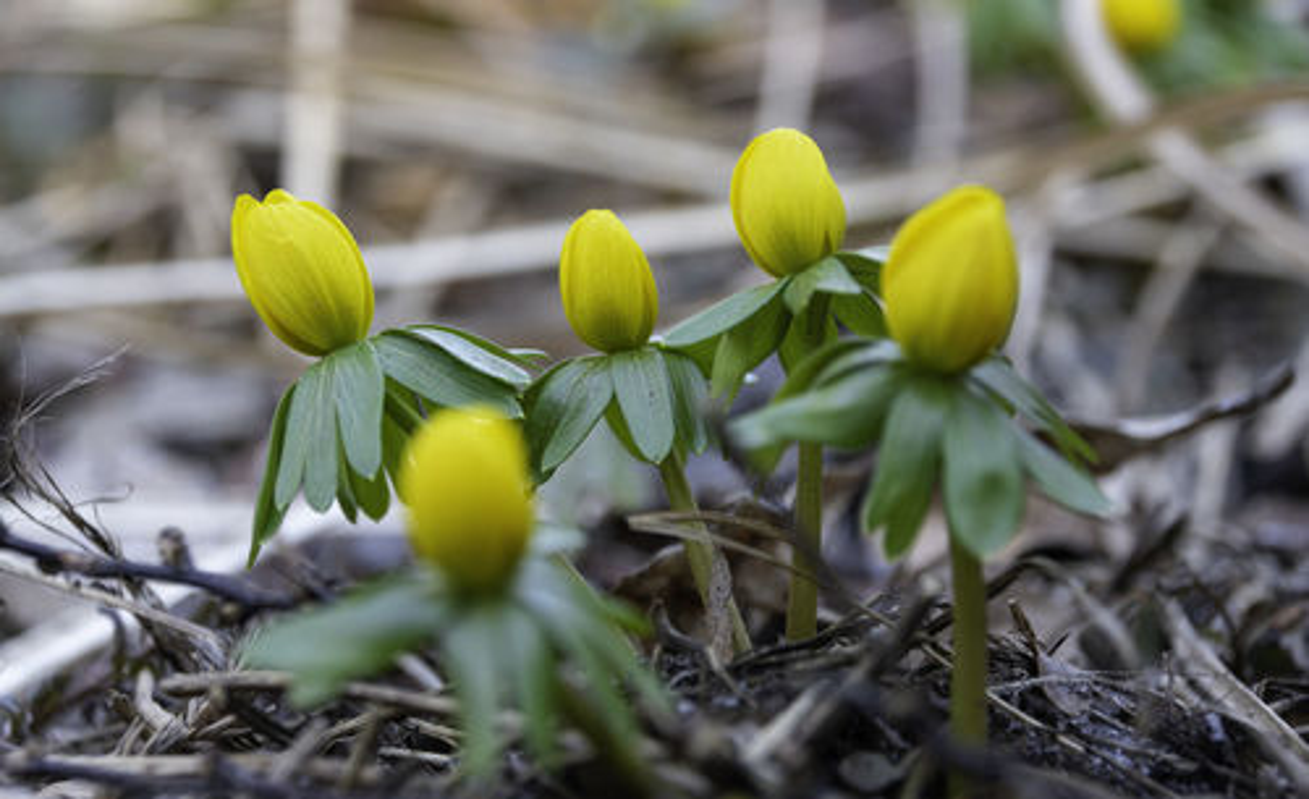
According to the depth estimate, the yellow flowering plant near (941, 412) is 22.5 centimeters from the camera.
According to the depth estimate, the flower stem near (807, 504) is 26.4 centimeters from the camera.
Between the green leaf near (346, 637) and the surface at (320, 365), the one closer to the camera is the green leaf near (346, 637).
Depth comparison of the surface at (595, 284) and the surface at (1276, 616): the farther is the surface at (1276, 616).
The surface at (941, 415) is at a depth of 22.5 centimeters.
